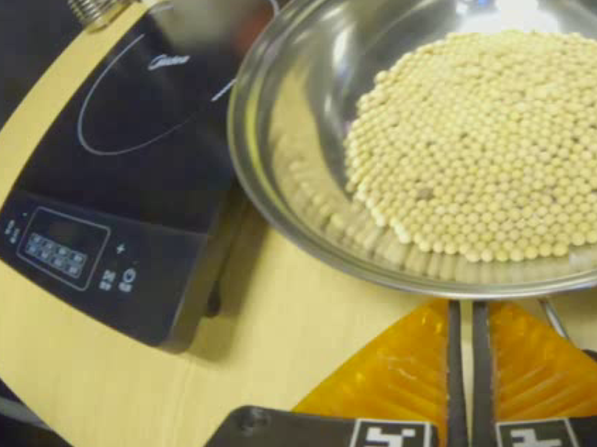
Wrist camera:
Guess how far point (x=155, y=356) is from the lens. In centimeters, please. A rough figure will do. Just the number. 26
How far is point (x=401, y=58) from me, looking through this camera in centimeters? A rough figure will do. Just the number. 25
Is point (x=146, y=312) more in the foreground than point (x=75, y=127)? yep
